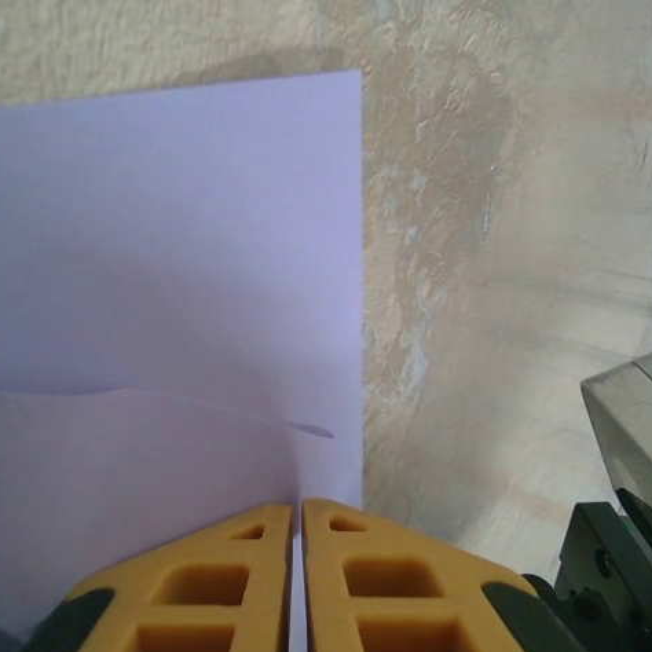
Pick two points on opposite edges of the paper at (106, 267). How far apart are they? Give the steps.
Physical span ≈ 5.6 cm
Edge pixels: (105, 98), (108, 563)
Span in pixels = √((108 - 105)² + (563 - 98)²) = 465 px
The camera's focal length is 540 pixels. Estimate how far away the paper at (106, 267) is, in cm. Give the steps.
Depth = focal length · physical span / span in pixels = 540 · 5.6 / 465 = 6.5 cm
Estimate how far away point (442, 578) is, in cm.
6.4
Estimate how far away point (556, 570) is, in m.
0.363
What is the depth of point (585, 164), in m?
0.187
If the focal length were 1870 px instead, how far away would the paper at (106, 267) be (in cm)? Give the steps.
Depth = focal length · physical span / span in pixels = 1870 · 5.6 / 465 = 22.5 cm
